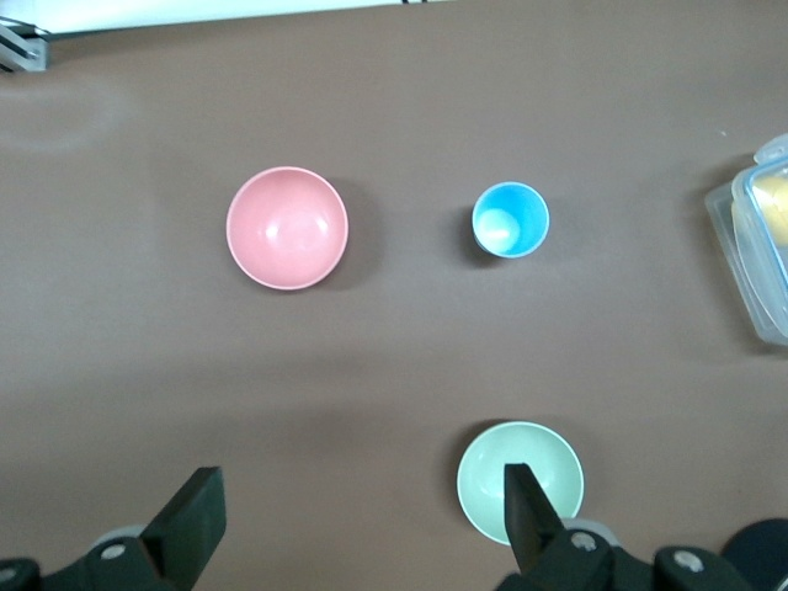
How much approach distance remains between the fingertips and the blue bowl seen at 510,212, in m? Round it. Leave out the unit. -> 0.40
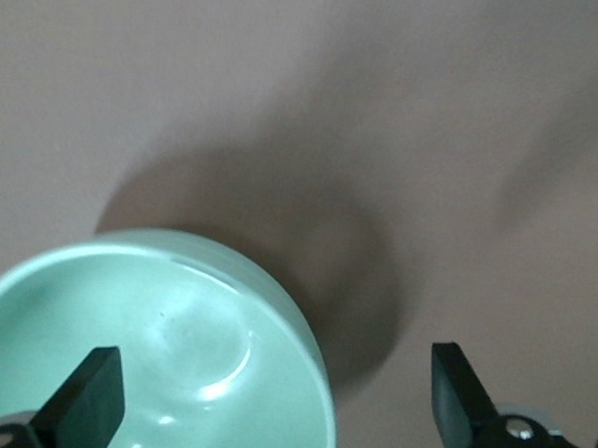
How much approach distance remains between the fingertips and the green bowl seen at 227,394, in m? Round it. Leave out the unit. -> 0.05
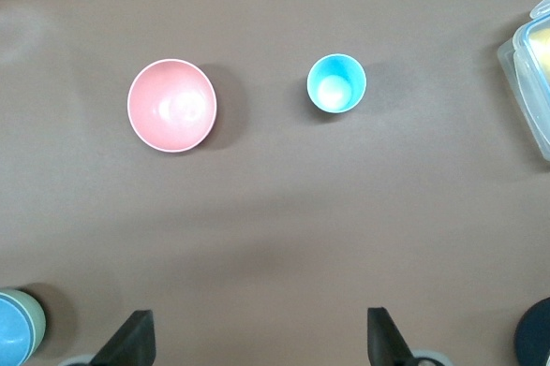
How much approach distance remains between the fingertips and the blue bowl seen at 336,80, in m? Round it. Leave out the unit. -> 0.40
